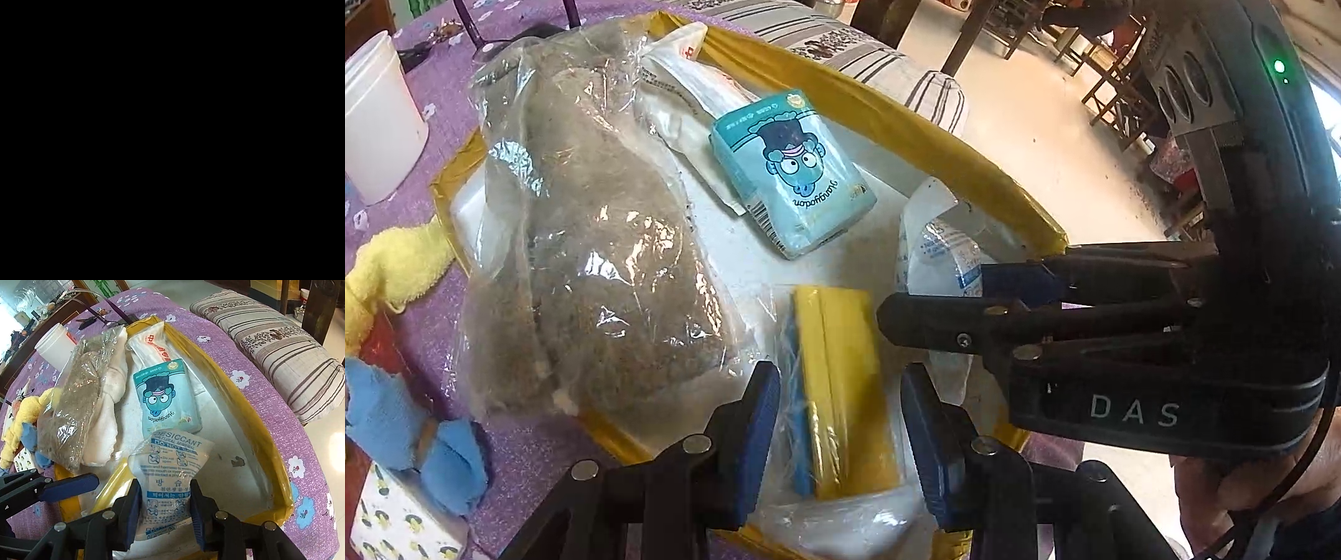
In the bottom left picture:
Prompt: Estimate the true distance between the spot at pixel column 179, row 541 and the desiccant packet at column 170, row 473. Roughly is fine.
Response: 7 cm

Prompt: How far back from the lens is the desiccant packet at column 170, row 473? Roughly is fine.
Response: 9 cm

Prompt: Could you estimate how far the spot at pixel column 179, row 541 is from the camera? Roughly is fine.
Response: 11 cm

